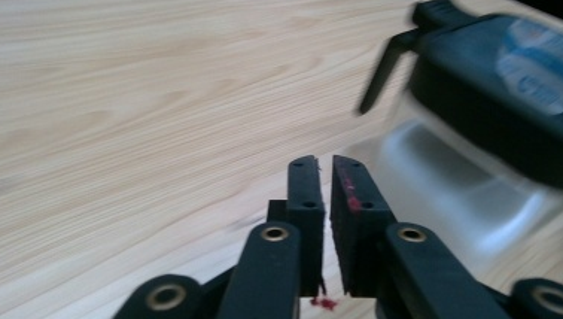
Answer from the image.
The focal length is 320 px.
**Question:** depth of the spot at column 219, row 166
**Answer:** 182 millimetres

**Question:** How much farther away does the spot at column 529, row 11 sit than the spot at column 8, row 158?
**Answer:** 226 millimetres

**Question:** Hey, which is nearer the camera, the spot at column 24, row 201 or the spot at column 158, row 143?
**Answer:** The spot at column 24, row 201

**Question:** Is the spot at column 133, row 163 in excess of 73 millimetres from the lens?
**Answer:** Yes

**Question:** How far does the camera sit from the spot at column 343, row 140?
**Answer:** 205 millimetres

